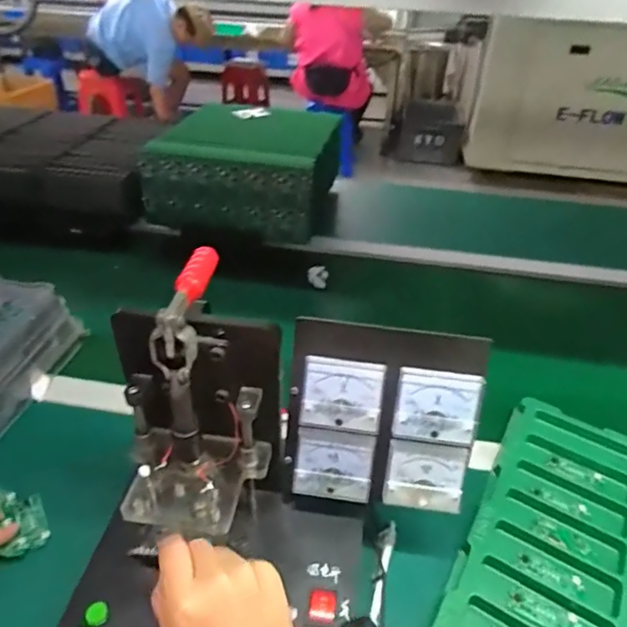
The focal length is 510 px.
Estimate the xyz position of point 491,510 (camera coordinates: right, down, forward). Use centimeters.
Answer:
(17.3, 19.1, 49.1)

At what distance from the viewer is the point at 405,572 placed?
0.46m

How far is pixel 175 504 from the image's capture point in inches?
15.10

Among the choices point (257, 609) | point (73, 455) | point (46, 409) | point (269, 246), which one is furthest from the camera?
point (269, 246)

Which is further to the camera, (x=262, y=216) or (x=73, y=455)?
(x=262, y=216)

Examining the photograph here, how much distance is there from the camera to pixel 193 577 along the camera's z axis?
0.970 feet

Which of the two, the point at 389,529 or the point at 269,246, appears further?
the point at 269,246

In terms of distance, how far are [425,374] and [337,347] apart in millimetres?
74

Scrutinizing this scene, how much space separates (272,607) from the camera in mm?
298

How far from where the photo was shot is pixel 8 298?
2.140 feet

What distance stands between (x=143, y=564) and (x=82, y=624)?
0.05 meters

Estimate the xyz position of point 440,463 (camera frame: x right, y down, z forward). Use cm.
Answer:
(10.5, 12.4, 41.9)

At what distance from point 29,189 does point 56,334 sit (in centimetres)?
44.7

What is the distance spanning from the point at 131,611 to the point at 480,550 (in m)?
0.30

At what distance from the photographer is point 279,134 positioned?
1.05 m

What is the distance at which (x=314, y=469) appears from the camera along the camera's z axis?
42.6 centimetres

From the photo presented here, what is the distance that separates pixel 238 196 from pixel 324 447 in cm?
56.3

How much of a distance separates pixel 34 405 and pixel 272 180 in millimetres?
488

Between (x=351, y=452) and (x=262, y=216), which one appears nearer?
(x=351, y=452)

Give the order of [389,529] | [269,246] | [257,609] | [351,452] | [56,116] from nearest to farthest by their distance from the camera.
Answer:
[257,609] < [351,452] < [389,529] < [269,246] < [56,116]

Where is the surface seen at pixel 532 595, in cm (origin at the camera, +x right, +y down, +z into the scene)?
(19.0, 24.5, 44.0)

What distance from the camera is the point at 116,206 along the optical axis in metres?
0.98

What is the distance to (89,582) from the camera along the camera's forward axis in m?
0.40
